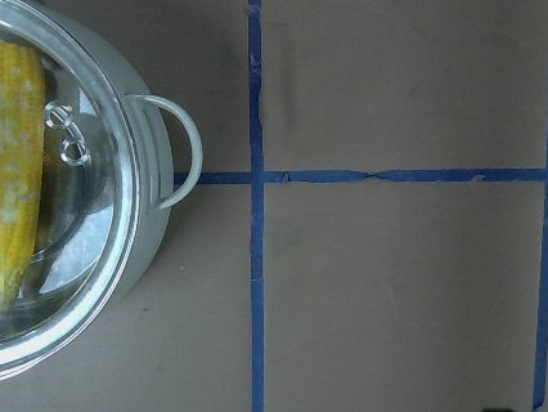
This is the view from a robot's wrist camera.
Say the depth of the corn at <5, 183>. 38.6 centimeters
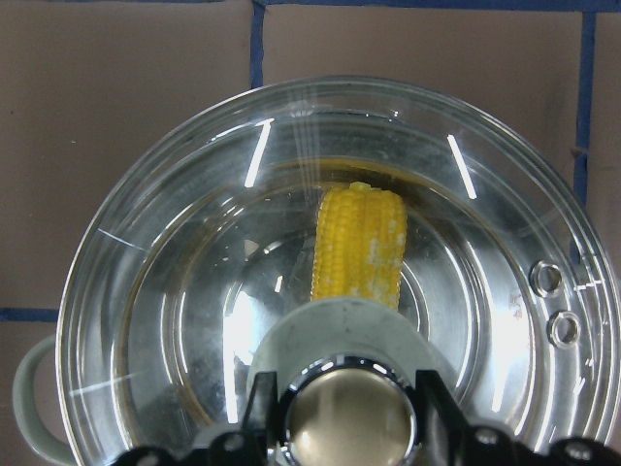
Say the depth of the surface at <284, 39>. 32.8 centimeters
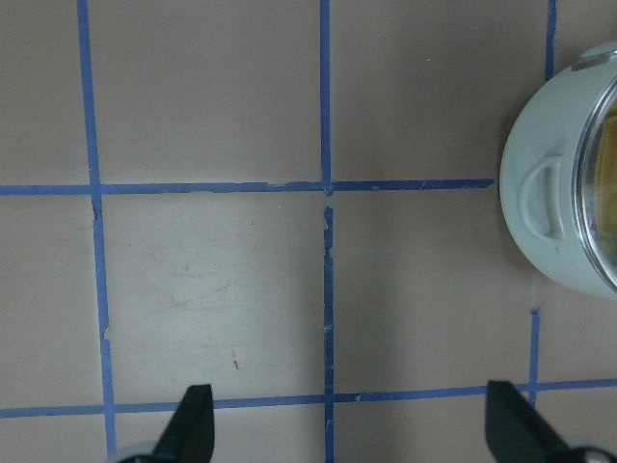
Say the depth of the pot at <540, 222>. 38.9 centimeters
